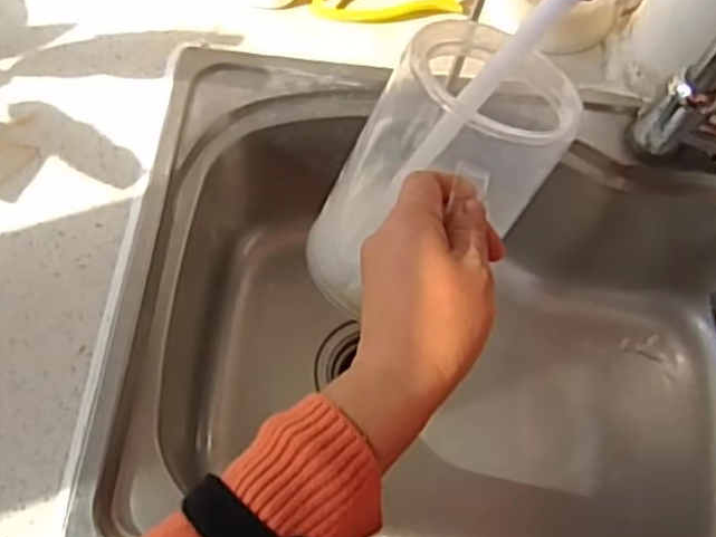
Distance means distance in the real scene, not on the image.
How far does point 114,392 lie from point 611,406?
45.4 centimetres

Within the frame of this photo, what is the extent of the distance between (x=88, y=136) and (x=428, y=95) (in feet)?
1.057

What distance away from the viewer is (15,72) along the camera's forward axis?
643 millimetres

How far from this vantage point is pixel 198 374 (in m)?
0.693

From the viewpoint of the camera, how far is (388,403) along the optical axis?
34.0cm

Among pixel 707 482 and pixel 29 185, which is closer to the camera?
pixel 29 185

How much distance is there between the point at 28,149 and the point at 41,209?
0.059 m

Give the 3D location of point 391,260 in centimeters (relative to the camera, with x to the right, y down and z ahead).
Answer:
(1.5, -0.4, 37.3)

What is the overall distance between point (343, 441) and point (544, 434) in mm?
460

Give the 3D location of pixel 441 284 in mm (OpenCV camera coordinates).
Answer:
(36, 6, 359)

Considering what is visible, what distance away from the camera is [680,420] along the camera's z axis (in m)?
0.734

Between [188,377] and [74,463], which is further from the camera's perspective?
[188,377]

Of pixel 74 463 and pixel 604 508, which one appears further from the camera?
pixel 604 508

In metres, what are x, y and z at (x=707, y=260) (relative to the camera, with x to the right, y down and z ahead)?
(0.305, -0.008, 0.731)

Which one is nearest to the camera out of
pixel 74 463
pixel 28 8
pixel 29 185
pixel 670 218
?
pixel 74 463

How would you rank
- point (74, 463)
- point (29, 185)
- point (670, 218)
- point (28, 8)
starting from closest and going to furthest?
point (74, 463) < point (29, 185) < point (28, 8) < point (670, 218)

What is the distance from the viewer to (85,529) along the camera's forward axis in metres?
0.499

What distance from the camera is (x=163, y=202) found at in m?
0.600

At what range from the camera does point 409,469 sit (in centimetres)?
71.2

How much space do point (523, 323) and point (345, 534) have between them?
48.0cm

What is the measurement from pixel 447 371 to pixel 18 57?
0.497m

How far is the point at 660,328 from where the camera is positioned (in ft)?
2.539

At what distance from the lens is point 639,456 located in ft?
2.390
